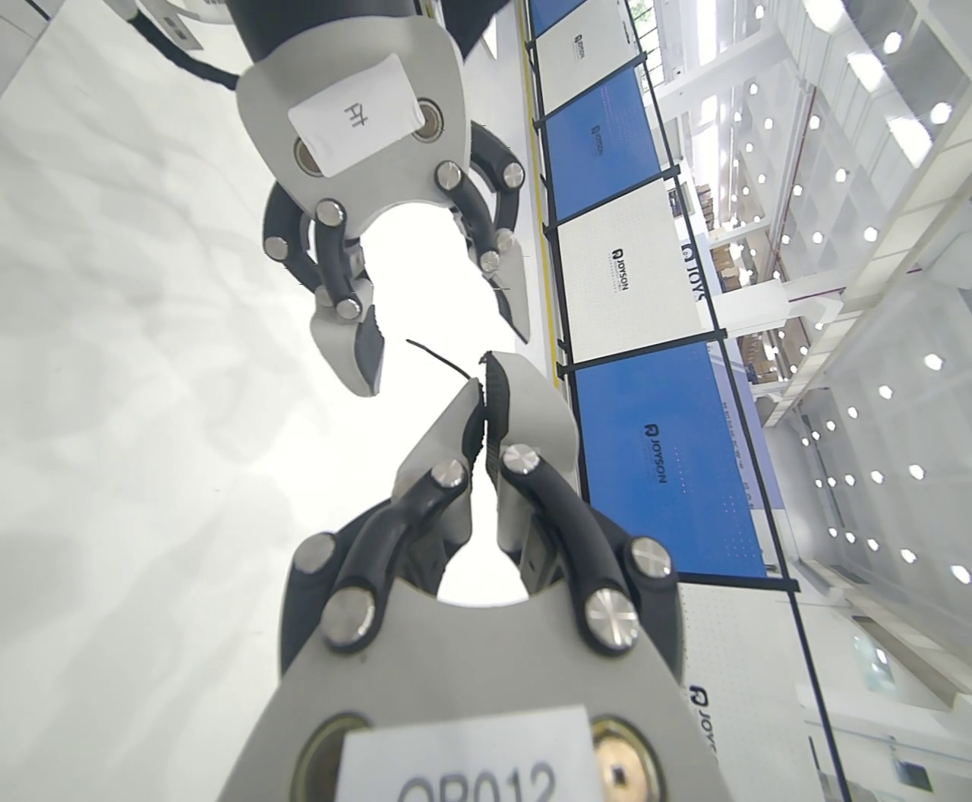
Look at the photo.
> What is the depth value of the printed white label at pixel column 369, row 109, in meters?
0.108
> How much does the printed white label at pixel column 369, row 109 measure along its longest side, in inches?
1.5
